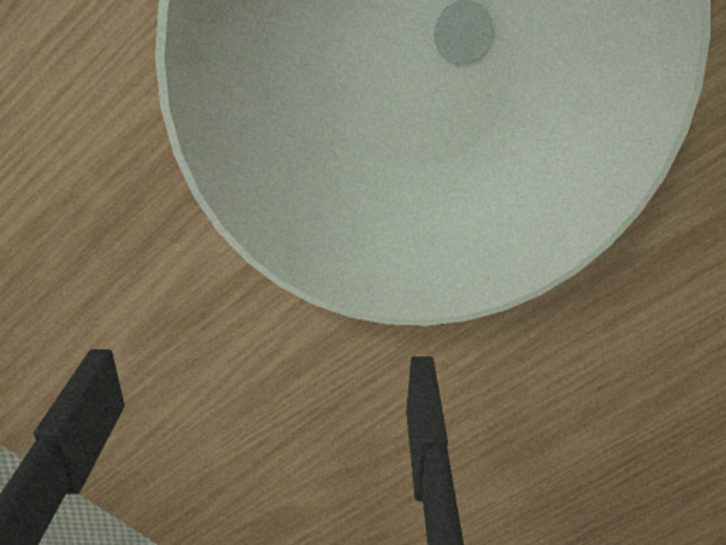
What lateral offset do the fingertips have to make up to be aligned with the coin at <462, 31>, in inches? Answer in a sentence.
The lateral shift required before the jaws line up with the coin at <462, 31> is 2.5 inches right.
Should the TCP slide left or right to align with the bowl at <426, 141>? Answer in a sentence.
With the gripper as reference, the bowl at <426, 141> sits to the right.
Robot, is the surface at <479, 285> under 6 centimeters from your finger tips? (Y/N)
N
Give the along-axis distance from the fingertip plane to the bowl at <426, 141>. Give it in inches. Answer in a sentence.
For the fingertips to be even with the bowl at <426, 141>, the arm must advance 5.5 inches.
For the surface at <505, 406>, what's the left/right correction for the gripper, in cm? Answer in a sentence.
Measured left/right from the fingertips, the surface at <505, 406> sits 10.6 centimeters right.
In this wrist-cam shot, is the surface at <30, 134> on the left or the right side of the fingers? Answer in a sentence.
With the gripper as reference, the surface at <30, 134> sits to the left.
